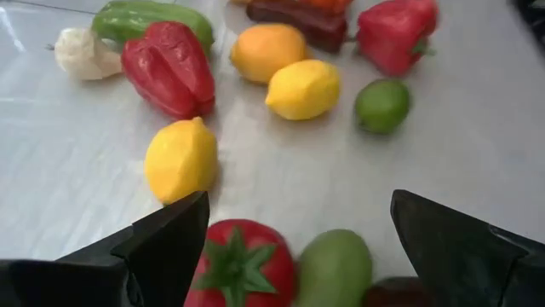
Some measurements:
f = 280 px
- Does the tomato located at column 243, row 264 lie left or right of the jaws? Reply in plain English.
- In the photo, the tomato located at column 243, row 264 is found to the left of the gripper.
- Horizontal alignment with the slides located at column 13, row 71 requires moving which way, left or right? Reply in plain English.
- No slides in view, so I can't say.
